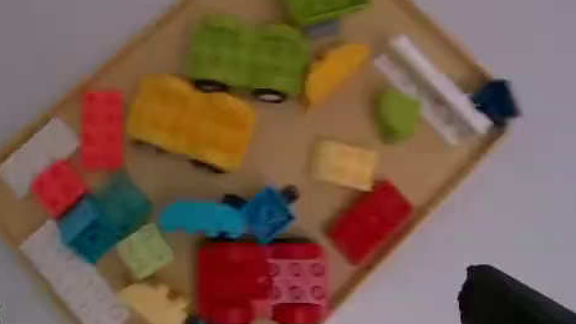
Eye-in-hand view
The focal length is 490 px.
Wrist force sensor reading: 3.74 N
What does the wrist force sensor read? The wrist force sensor reads 3.74 N.
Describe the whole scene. A shallow tan tray sits at an angle on a pale surface, holding toy bricks in red, yellow, green, blue and white. Some of the pieces are toy vehicles with black wheels. A dark object, probably part of the gripper, shows at the lower right edge.
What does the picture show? A blurry view of colorful toy building bricks and toy vehicles spread out in a shallow tan tray.
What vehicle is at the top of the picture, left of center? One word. Car
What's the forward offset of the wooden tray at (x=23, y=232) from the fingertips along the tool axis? About 0.230 m along the axis.
